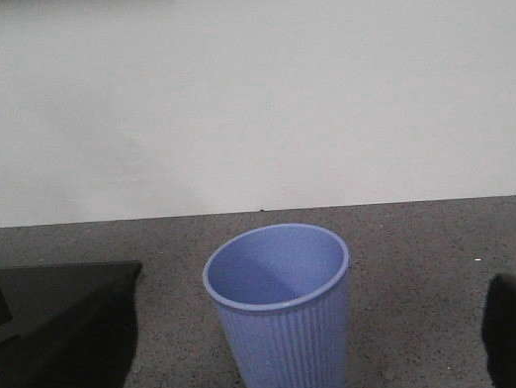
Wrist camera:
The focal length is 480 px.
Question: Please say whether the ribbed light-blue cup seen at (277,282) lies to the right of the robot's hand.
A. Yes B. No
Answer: B.

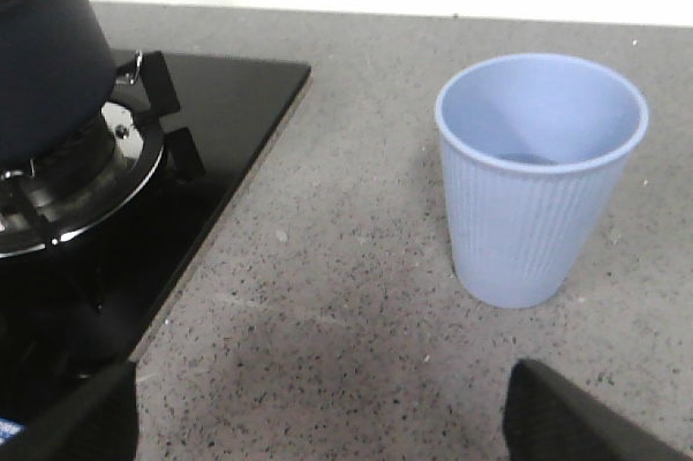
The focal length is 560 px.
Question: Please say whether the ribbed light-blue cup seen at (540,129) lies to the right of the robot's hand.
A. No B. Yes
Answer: B.

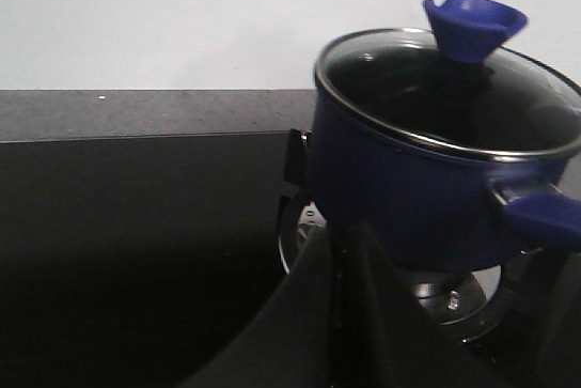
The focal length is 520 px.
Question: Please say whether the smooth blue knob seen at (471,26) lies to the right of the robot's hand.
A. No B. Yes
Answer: B.

